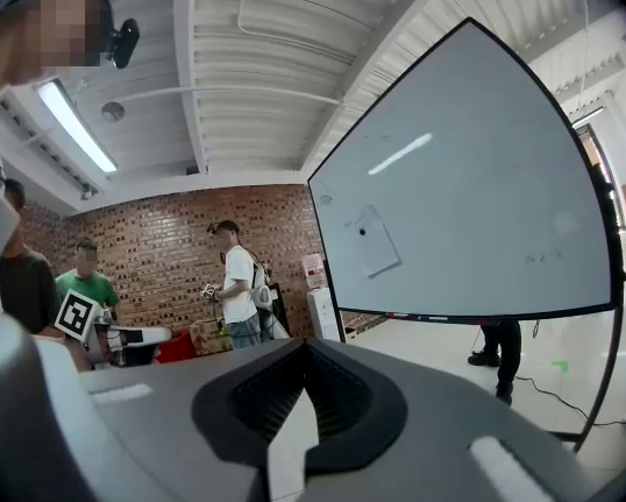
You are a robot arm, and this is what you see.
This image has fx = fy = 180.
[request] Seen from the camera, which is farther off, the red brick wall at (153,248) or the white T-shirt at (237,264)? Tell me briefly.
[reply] The red brick wall is farther.
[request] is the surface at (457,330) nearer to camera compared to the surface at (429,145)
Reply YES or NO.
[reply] NO
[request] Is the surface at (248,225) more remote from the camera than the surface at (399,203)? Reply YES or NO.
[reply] YES
